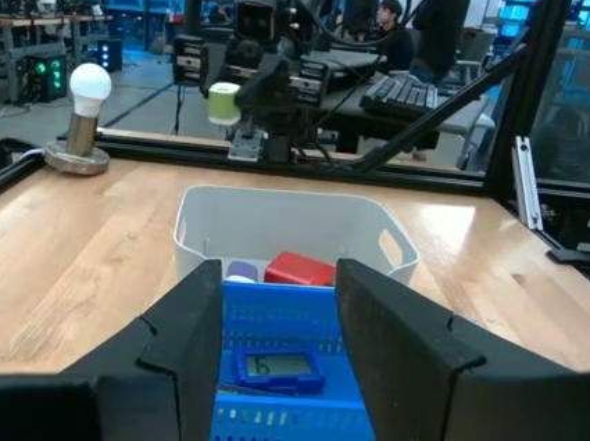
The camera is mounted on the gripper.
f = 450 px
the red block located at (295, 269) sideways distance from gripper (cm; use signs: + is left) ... -4.3
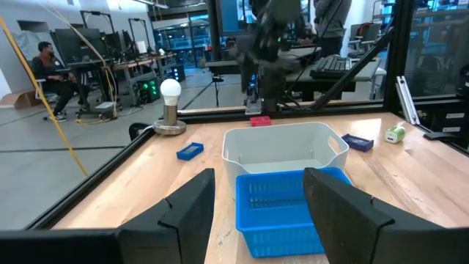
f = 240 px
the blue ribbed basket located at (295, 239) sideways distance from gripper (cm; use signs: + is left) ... -5.4
